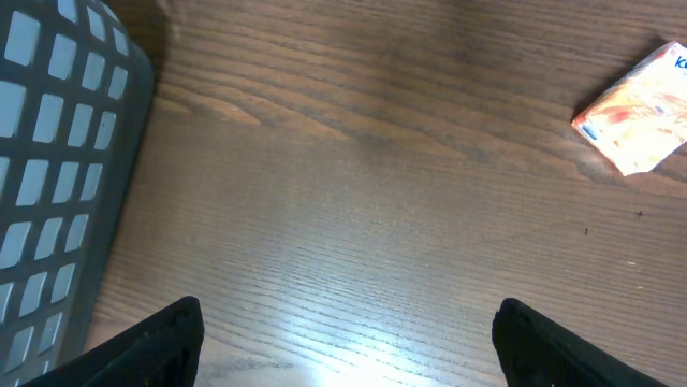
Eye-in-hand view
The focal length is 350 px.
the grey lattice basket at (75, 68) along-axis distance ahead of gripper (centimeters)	14
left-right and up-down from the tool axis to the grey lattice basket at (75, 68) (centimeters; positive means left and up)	(16, 5)
